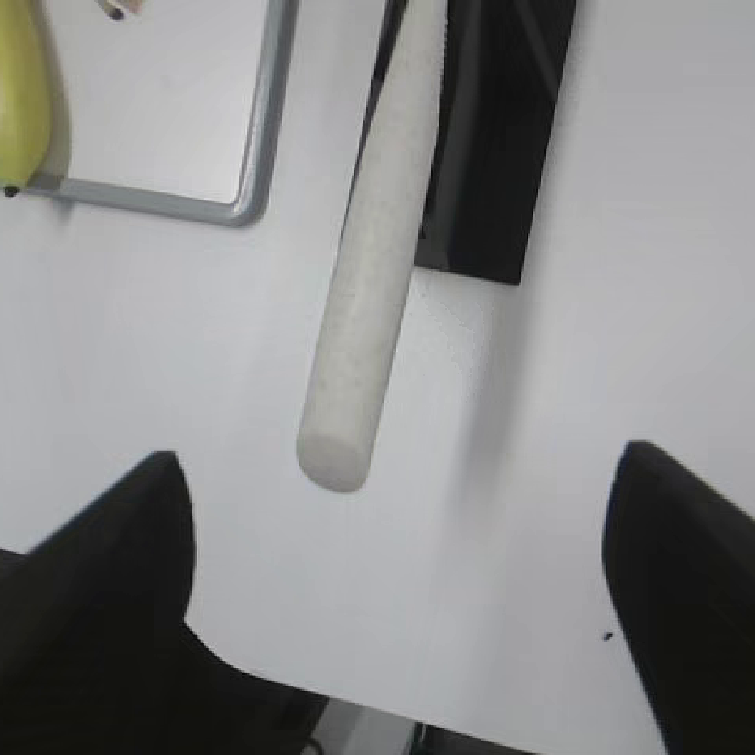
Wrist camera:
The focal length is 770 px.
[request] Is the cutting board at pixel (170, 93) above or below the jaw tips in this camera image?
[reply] above
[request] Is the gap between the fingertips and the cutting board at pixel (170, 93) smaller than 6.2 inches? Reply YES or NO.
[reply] NO
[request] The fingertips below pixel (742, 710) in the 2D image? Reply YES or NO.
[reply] NO
